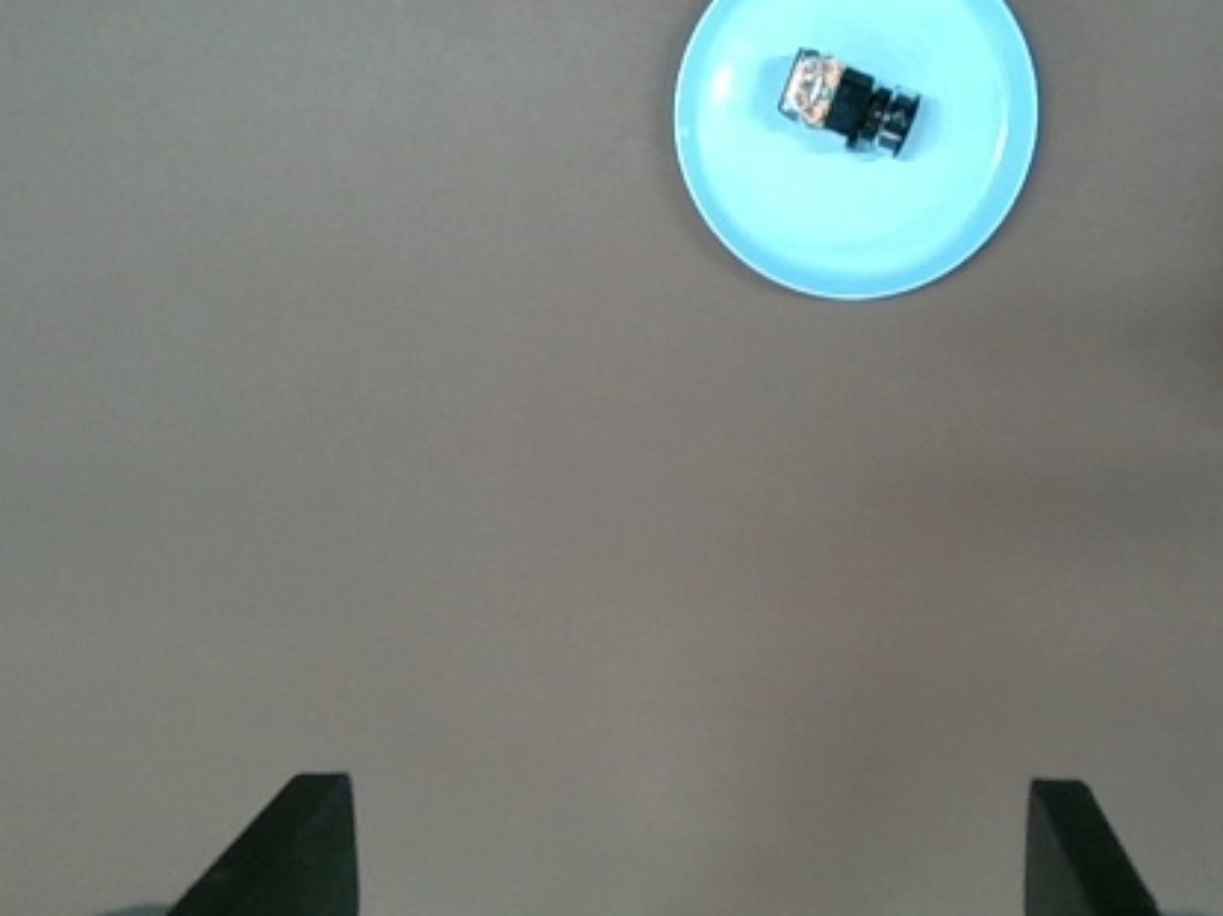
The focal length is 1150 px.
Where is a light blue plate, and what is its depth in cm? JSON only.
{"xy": [835, 222], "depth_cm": 60.8}
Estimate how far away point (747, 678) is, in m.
0.673
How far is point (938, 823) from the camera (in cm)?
68.9
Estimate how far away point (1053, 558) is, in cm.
65.1
